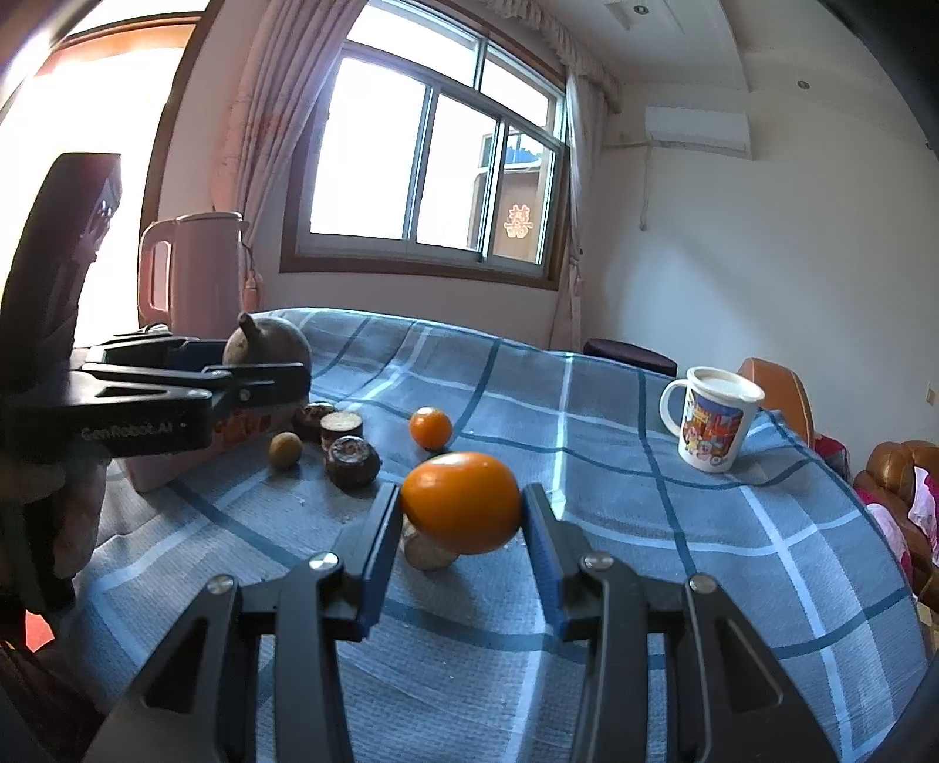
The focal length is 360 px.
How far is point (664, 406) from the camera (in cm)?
38.7
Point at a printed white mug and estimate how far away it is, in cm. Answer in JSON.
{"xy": [722, 401], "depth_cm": 28.9}
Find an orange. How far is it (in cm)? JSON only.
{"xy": [461, 499], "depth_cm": 10.3}
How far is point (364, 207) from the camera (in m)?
1.38
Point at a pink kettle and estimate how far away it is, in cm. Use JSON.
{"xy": [191, 287], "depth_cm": 41.2}
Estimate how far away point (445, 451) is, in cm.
30.8
